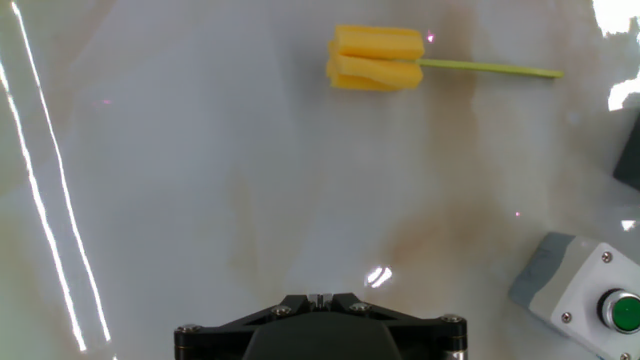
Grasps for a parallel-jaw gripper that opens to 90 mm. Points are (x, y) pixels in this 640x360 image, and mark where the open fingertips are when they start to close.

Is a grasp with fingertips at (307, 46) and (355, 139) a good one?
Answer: No

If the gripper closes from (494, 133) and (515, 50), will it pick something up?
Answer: No

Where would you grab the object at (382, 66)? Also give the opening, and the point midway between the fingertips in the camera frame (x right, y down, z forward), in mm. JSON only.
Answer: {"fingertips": [[361, 16], [412, 106]], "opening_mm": 85, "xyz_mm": [51, -102, 370]}

